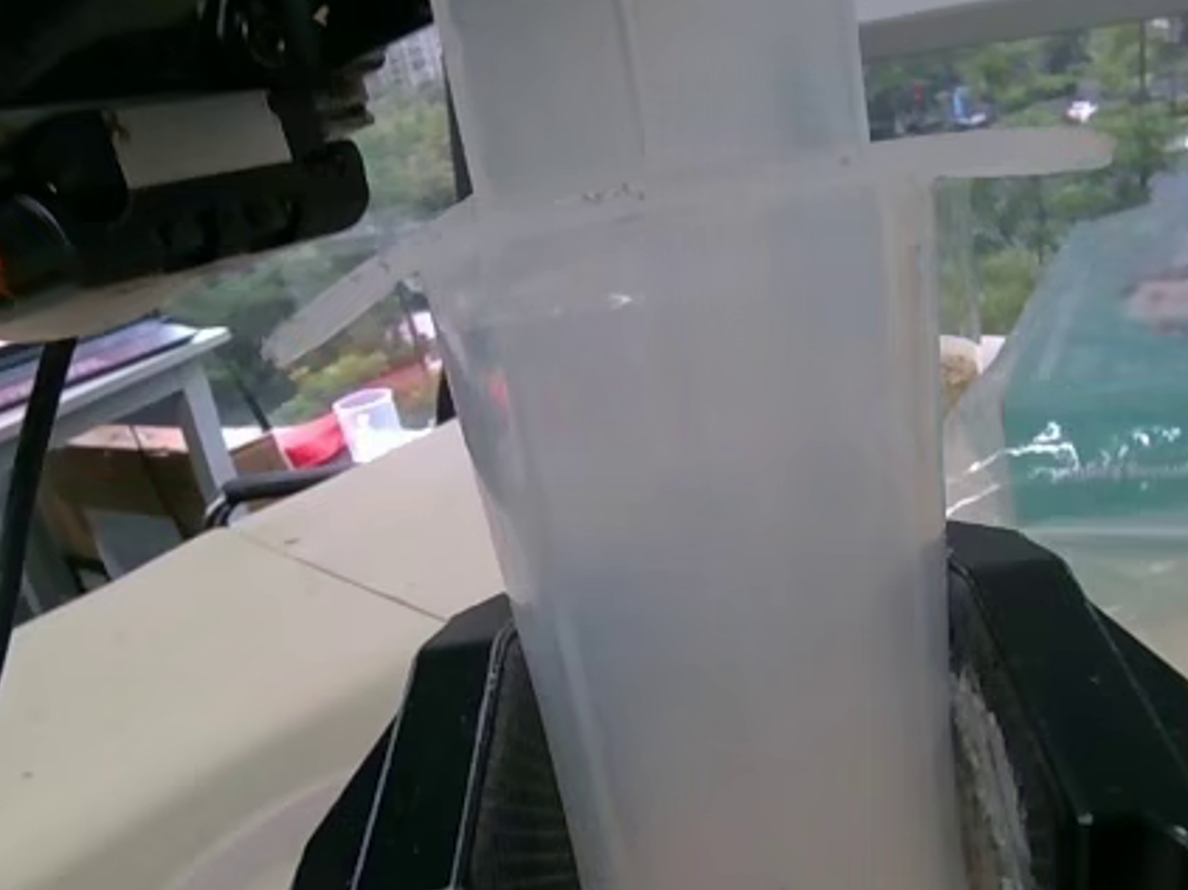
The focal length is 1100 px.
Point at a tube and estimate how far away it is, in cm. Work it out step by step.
Position in the image: (713, 646)
Edge pixels: (481, 499), (938, 454)
Apparent span = sqrt((938 - 481)**2 + (499 - 454)**2) = 459 px
Physical span ~ 3.2 cm
Depth = focal length * physical span / apparent span = 1100 * 3.2 / 459 = 7.7 cm
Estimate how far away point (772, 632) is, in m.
0.074
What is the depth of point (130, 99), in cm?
10.3
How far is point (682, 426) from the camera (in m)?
0.070
